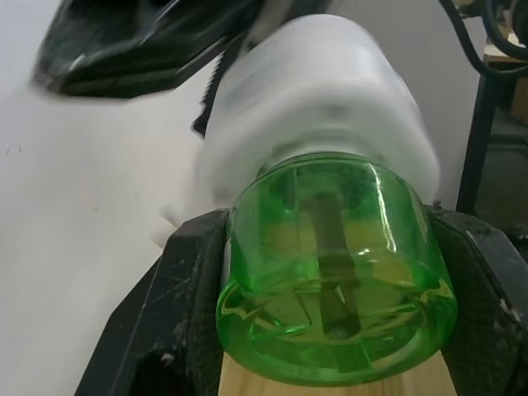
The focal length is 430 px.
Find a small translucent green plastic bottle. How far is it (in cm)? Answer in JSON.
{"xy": [336, 298], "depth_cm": 6.9}
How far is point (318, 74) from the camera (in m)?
0.084
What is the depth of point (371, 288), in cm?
6.7
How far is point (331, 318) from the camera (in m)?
0.072
